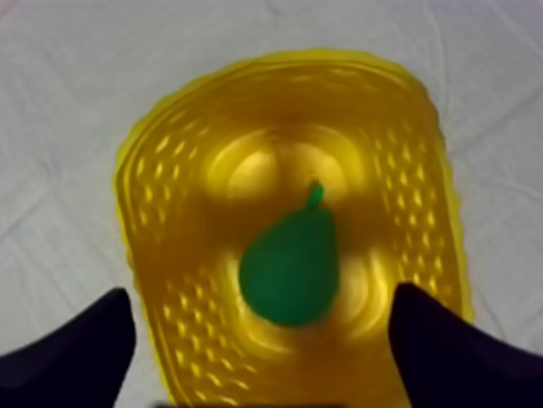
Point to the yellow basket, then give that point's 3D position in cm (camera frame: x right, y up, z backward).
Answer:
(173,195), at (-6.3, 0.5, -26.8)

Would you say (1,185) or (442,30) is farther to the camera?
(1,185)

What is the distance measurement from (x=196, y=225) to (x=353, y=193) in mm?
116

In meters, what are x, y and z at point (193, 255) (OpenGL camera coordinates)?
(-0.053, -0.035, -0.281)

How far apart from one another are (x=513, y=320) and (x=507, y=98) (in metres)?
0.185

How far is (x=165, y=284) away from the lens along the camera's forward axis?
0.801 ft

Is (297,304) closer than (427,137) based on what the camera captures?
No

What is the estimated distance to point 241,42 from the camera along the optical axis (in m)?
0.314

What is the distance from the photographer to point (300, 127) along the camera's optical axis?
30.6cm

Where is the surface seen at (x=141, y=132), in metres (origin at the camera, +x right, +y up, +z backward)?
(-0.069, 0.038, -0.215)

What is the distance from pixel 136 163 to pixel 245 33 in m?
0.155

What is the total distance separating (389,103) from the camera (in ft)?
0.773

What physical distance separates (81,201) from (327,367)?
237 millimetres

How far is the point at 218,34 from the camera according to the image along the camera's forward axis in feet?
1.035

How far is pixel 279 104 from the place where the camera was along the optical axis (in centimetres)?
26.9

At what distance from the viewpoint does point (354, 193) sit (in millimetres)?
308

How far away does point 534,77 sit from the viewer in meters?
0.297

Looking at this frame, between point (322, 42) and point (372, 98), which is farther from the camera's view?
point (322, 42)
